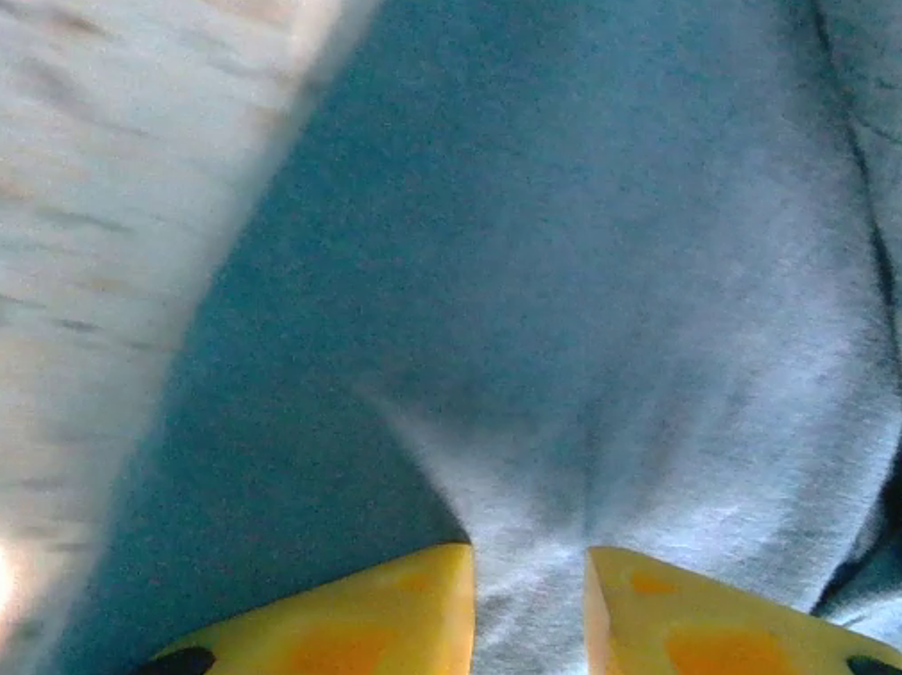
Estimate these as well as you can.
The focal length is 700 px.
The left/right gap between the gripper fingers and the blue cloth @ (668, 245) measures 2 cm to the right.
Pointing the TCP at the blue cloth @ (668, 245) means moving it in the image up.
